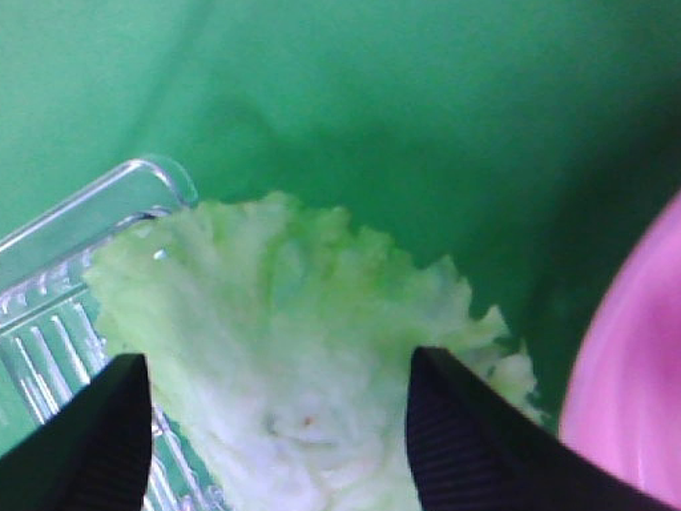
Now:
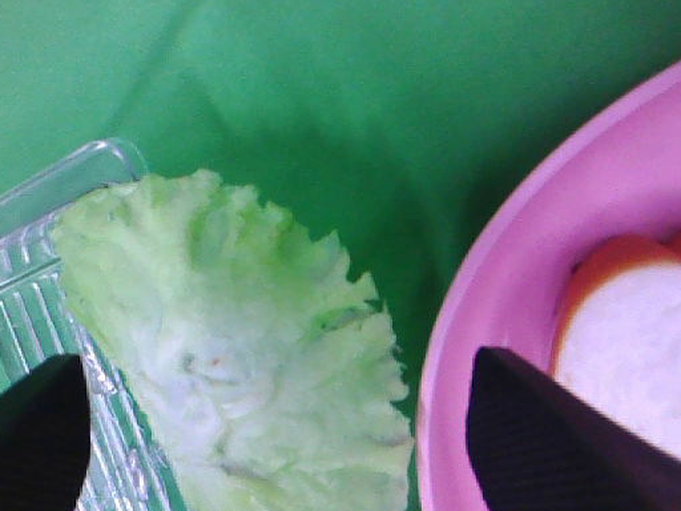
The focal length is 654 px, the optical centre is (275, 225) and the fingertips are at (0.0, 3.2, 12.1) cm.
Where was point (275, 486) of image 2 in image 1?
out of view
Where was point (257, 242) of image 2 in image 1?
[350, 276]
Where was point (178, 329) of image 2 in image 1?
[257, 384]
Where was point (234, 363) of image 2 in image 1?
[331, 422]
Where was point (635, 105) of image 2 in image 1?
out of view
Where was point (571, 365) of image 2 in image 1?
out of view
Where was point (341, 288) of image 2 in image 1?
[462, 325]
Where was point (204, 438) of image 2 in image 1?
out of view
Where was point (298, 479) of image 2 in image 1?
out of view
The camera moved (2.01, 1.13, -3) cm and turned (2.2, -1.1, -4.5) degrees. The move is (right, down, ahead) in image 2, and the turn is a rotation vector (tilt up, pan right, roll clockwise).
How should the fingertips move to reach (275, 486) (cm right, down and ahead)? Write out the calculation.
In image 1: out of view, so can't triangulate
Estimated depth ≈ 15.6 cm
Right of the camera = (x - centre x) · depth / focal length = (275 - 275) · 15.6 / 654 = 0.0 cm
Down from the camera = (y - centre y) · depth / focal length = (486 - 225) · 15.6 / 654 = 6.2 cm
From the fingertips = (right, down, depth) - fingertips = (0.0, 6.2, 15.6) - (0.0, 3.2, 12.1) = (0.0, 3.0, 3.5) cm
Between the fingers? no
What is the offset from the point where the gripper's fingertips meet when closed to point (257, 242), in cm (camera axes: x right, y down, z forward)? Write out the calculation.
In image 1: (350, 276)
Lens distortion: small
Corrected for the turn = (350, 276) rotated by (-2.2, 1.1, 4.5) degrees = (358, 308)
Shift in x = 358 - 257 = 101 px
Pixels from centre = 358 - 275 = 83 px
Depth = (focal length · move right - pixels from centre · move ahead) / shift = (654 · 2.01 - 83 · (-3)) / 101 = (1314.54 - (-249)) / 101 = 1563.54 / 101 = 15.5 cm
Right of the camera = (x - centre x) · depth / focal length = (257 - 275) · 15.5 / 654 = -0.4 cm
Down from the camera = (y - centre y) · depth / focal length = (242 - 225) · 15.5 / 654 = 0.4 cm
From the fingertips = (right, down, depth) - fingertips = (-0.4, 0.4, 15.5) - (0.0, 3.2, 12.1) = (-0.4, -2.8, 3.4) cm
Between the fingers? no
